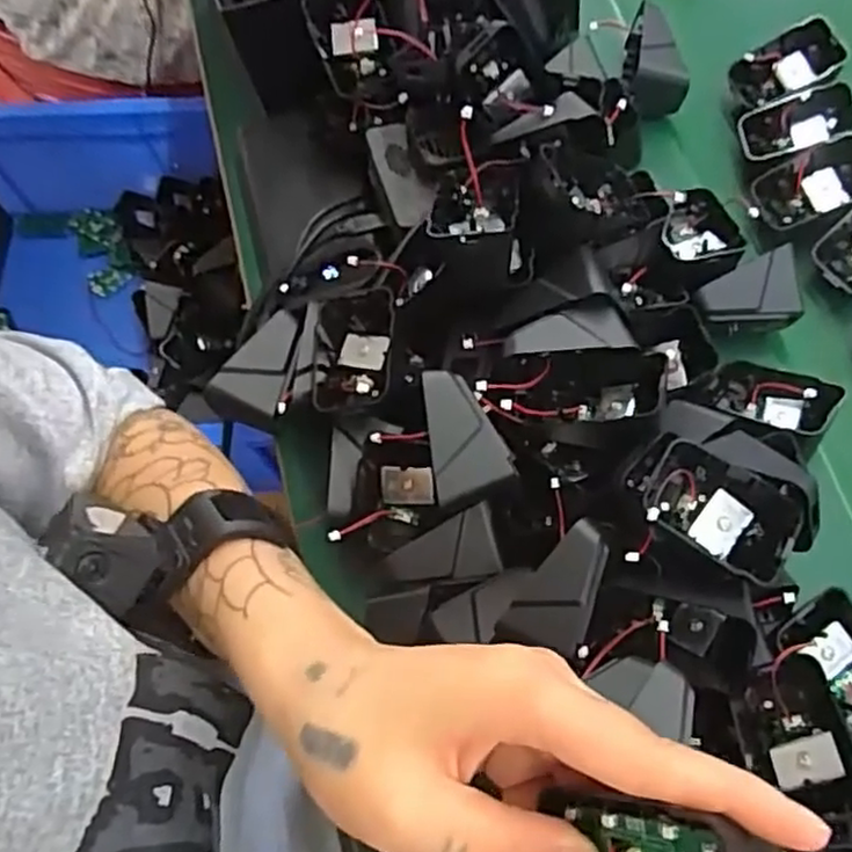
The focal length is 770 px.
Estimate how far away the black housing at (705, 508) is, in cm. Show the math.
Edge pixels: (623, 478), (804, 550)
Physical size ≈ 8.8 cm
Apparent size = √((804 - 623)² + (550 - 478)²) = 195 px
Depth = focal length × physical size / apparent size = 770 × 8.8 / 195 = 34.7 cm
